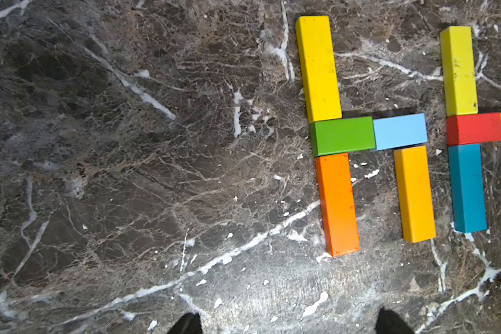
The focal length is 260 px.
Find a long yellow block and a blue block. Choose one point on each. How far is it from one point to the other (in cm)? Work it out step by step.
Long yellow block: at (459, 80), depth ≈ 28.3 cm
Blue block: at (464, 155), depth ≈ 28.5 cm
Difference across the image ≈ 7.6 cm
Depth difference = 28.5 - 28.3 = 0.2 cm
Straight-line distance = sqrt(difference across the image^2 + depth difference^2) = sqrt(7.6^2 + 0.2^2) = 7.6 cm
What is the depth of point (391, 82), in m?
0.279
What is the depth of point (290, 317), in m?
0.249
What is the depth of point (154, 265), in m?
0.221
